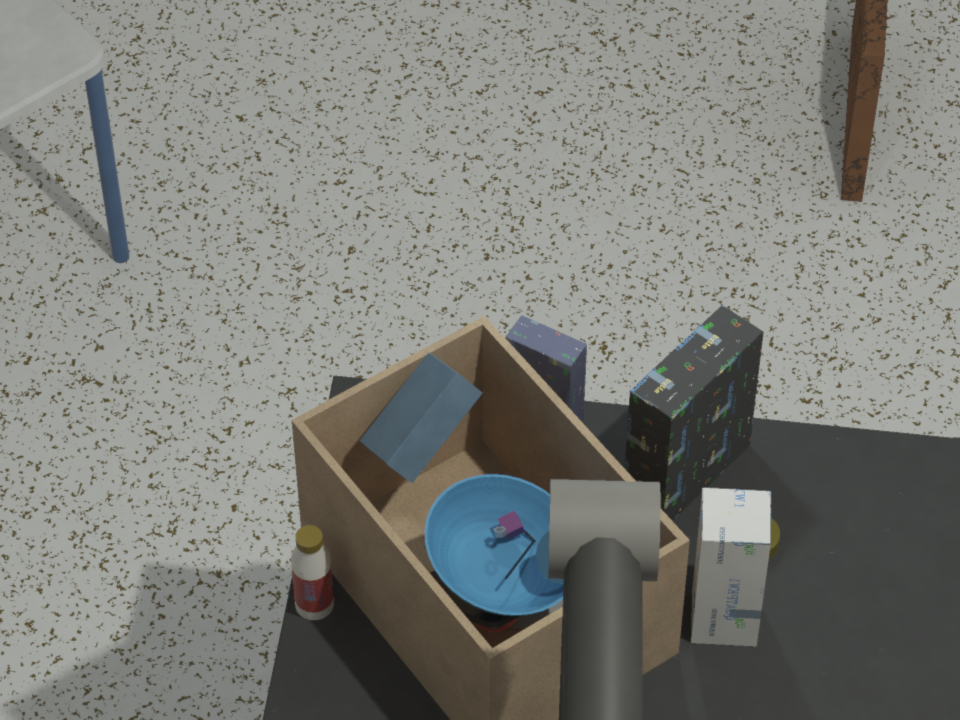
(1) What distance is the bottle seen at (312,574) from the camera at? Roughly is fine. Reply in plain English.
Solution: Estimated at 10 ft.
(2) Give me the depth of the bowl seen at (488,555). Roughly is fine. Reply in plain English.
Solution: The bowl seen at (488,555) sits about 10 ft away.
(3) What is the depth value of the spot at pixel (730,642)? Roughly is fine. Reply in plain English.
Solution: The spot at pixel (730,642) sits about 10 ft away.
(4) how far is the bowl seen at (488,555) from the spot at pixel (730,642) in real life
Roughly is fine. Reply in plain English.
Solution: Just about 1 ft.
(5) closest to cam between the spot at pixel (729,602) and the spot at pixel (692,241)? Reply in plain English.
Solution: The closer one is the spot at pixel (729,602).
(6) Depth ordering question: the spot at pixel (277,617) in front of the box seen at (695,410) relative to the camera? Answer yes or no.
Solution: No
